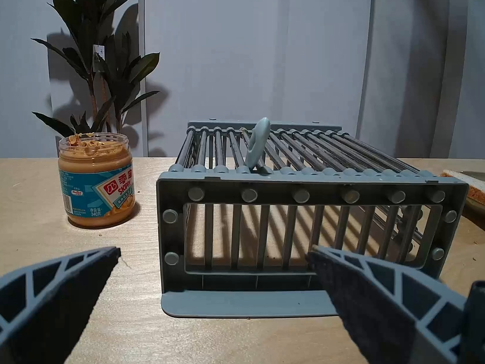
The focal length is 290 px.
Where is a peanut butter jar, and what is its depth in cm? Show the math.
Pixel: (95, 163)
Edge pixels: (60, 183), (133, 177)
Apparent size = √((133 - 60)² + (183 - 177)²) = 73 px
True size ≈ 7.2 cm
Distance = focal length · true size / apparent size = 290 · 7.2 / 73 = 28.6 cm
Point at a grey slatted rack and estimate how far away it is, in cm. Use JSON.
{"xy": [349, 171], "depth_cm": 20.8}
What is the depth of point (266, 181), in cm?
18.1
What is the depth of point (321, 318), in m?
0.18
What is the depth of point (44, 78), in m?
1.62
